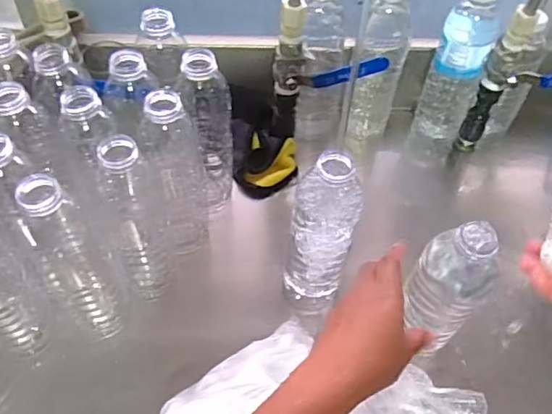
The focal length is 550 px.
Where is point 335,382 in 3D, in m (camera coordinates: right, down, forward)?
(0.039, 0.115, 0.360)

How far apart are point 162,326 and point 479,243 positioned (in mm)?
326

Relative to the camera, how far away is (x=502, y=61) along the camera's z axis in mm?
626

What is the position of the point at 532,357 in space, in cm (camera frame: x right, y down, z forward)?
(26.7, 15.7, 57.1)

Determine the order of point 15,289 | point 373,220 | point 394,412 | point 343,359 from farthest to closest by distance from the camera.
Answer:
point 373,220
point 15,289
point 394,412
point 343,359

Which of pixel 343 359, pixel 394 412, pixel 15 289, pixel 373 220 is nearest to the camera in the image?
pixel 343 359

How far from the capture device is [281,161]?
0.686m

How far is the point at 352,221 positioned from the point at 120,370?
277mm

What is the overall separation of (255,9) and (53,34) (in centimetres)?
29.4

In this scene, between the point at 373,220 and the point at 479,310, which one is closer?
the point at 479,310

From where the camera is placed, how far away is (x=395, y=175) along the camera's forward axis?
804mm

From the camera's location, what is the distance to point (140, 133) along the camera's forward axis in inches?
20.81

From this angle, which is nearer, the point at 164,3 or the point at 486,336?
the point at 486,336

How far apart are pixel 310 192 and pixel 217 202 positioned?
212 millimetres

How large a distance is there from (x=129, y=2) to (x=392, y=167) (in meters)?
0.439

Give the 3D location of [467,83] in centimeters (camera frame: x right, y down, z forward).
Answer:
(23.6, -15.2, 67.5)

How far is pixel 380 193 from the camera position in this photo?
0.815 metres

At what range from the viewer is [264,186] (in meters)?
0.671

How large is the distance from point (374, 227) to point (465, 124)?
0.680 ft

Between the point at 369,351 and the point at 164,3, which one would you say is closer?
the point at 369,351

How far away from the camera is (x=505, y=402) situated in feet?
1.786

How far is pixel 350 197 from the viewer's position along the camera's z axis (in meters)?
0.468

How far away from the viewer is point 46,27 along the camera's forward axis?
56.6 cm
